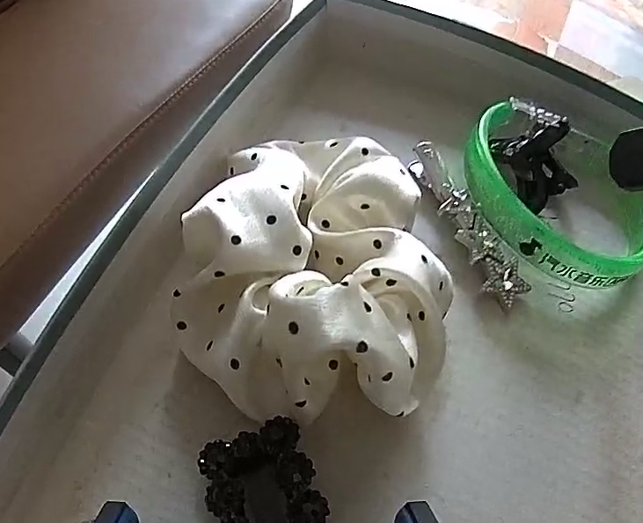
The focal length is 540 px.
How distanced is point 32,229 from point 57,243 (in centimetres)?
2.2

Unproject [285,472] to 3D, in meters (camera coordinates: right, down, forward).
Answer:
(-0.009, 0.052, 0.127)

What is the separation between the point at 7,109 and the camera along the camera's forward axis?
1.323ft

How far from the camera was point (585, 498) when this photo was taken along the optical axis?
135 millimetres

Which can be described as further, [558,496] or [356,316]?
[558,496]

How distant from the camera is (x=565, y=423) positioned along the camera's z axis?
14.7 cm

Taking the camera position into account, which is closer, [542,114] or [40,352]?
[40,352]

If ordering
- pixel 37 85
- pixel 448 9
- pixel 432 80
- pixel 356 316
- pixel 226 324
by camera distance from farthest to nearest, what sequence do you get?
1. pixel 37 85
2. pixel 448 9
3. pixel 432 80
4. pixel 226 324
5. pixel 356 316

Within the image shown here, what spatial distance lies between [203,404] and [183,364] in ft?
0.04

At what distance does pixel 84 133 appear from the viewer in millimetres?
385

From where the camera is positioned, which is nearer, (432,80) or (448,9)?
(432,80)

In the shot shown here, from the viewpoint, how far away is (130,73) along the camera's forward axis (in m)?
0.42

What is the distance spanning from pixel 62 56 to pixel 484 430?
0.47 metres

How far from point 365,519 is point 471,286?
3.11 inches

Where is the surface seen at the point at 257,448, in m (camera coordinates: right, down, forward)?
(-0.016, 0.047, 0.130)

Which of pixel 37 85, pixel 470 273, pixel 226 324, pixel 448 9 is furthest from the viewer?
pixel 37 85

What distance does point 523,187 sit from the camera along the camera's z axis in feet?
0.61

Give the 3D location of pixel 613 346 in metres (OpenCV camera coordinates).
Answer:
(0.098, 0.023, 0.161)

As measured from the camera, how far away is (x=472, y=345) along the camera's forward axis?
6.23 inches

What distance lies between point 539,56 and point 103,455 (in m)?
0.21

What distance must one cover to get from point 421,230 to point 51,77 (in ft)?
1.30

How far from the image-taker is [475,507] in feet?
0.44

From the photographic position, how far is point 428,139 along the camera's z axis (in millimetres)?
202
